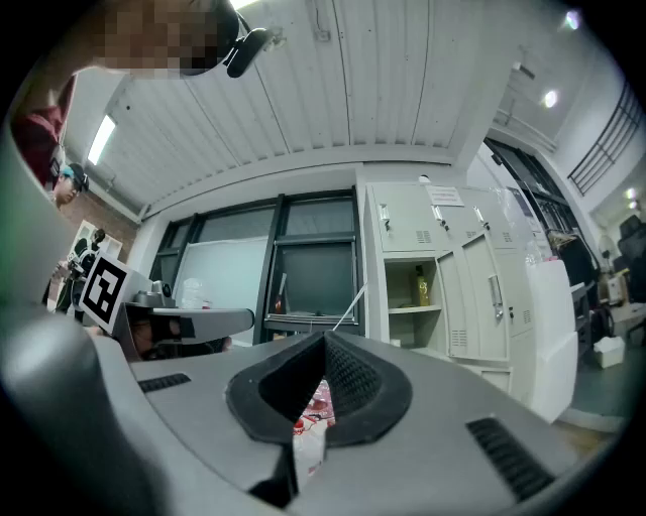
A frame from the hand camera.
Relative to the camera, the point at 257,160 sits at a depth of 176.5 centimetres.
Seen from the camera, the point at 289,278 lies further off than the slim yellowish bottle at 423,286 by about 100.2 centimetres.
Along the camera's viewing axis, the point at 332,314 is 148.9 centimetres out.
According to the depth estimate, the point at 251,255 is 172.1 centimetres from the camera.
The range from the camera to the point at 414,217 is 68.9 centimetres.
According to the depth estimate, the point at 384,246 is 65.8 centimetres from the camera.
